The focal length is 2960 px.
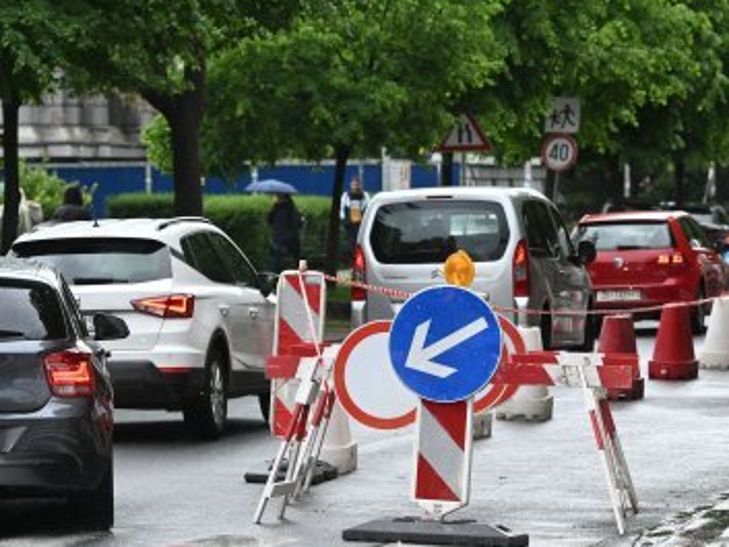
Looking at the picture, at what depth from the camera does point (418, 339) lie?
15130 millimetres

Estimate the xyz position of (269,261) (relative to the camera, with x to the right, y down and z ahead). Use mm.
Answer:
(-1685, -221, 52800)

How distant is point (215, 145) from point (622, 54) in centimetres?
1169

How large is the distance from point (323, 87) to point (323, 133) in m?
0.67

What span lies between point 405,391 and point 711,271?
2319cm

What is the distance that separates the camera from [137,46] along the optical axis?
31.7 meters

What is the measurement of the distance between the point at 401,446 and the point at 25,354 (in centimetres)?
629

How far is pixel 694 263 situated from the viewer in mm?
37047

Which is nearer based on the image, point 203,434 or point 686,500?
point 686,500

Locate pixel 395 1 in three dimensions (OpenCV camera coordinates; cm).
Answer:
(44, -391, 4250)

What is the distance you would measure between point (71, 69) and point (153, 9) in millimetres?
1167

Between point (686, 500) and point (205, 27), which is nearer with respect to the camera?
point (686, 500)

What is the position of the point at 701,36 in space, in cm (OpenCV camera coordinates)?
(731, -516, 6401)

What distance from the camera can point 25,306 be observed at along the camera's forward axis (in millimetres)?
15767

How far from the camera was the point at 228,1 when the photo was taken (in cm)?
3276

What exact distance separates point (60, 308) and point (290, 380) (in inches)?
84.8

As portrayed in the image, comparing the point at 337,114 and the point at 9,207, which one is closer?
the point at 9,207

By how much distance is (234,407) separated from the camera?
1024 inches

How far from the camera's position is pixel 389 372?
15.7 metres

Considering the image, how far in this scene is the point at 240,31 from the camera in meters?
34.2

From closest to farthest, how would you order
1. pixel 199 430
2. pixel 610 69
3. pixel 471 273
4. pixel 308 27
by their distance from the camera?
pixel 471 273, pixel 199 430, pixel 308 27, pixel 610 69

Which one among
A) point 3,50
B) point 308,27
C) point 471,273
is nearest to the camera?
point 471,273

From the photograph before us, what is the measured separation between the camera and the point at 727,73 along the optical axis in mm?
66539
